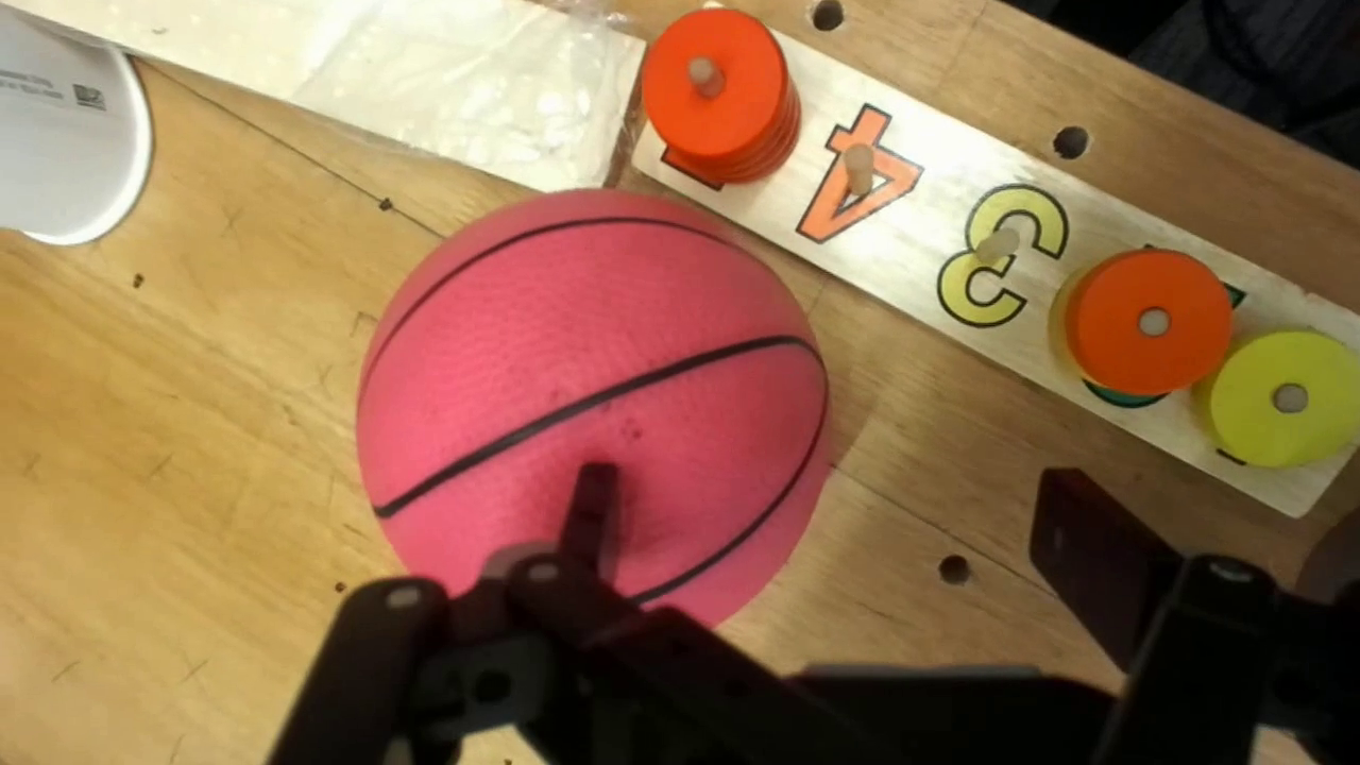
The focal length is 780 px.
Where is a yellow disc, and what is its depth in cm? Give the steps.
Pixel: (1275, 437)
Edge pixels: (1281, 330), (1281, 468)
Apparent size = 468 - 330 = 138 px
Real size ≈ 3.6 cm
Depth = focal length * real size / apparent size = 780 * 3.6 / 138 = 20.3 cm
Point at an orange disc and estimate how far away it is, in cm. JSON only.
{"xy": [1127, 352], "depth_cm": 20.0}
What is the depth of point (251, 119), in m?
0.286
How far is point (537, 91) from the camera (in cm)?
24.6
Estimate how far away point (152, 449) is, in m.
0.311
